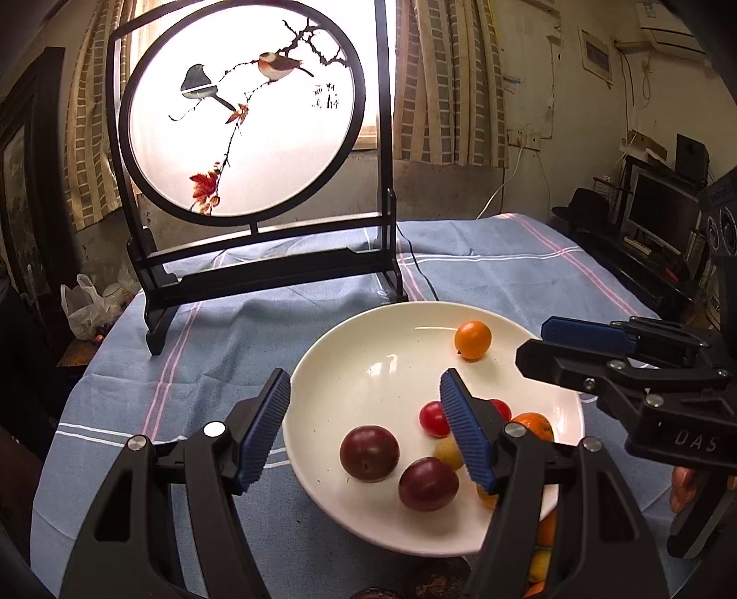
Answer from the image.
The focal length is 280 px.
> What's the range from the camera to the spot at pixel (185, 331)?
33.0 cm
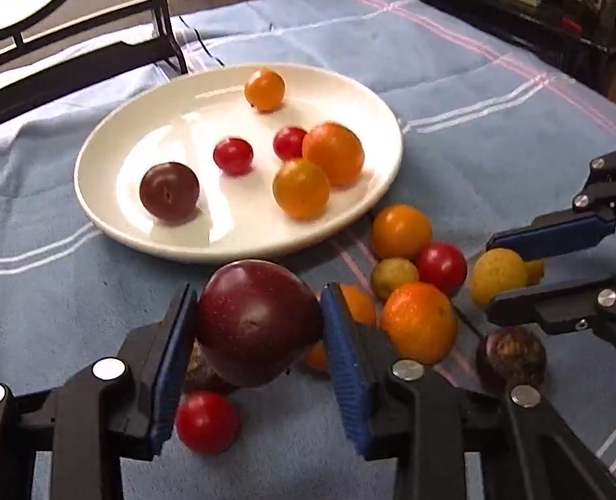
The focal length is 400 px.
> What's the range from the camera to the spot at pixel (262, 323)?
10.8 cm
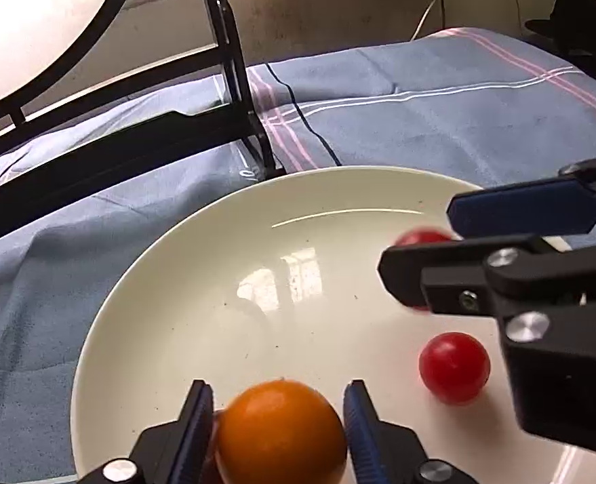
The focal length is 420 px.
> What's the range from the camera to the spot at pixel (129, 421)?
16.7 cm
